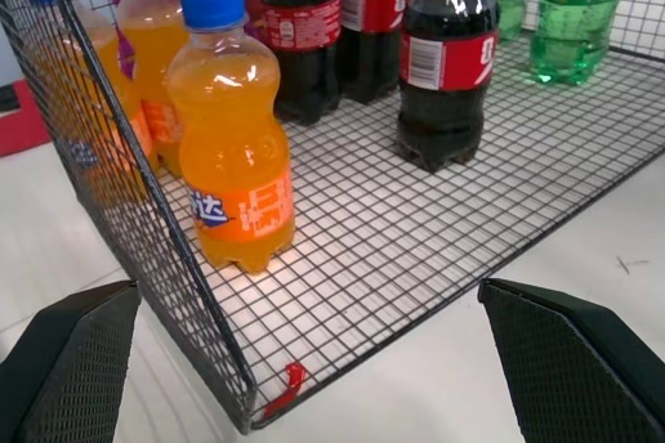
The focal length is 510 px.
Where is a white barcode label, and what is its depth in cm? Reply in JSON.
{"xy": [425, 53], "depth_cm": 31.2}
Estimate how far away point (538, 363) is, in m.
0.084
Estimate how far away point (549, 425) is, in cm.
8.0
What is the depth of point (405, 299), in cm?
27.8
